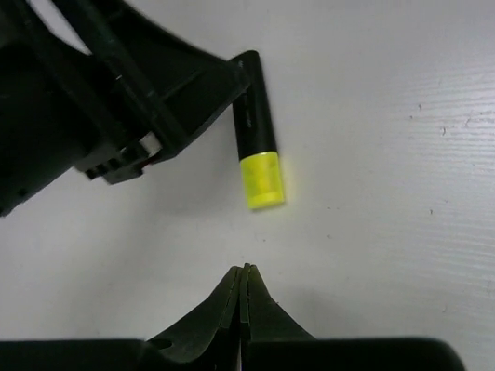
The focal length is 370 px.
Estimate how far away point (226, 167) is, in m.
0.263
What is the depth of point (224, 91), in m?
0.207
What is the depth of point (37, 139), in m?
0.151
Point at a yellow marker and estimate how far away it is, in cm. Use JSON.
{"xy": [254, 132], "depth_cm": 23.5}
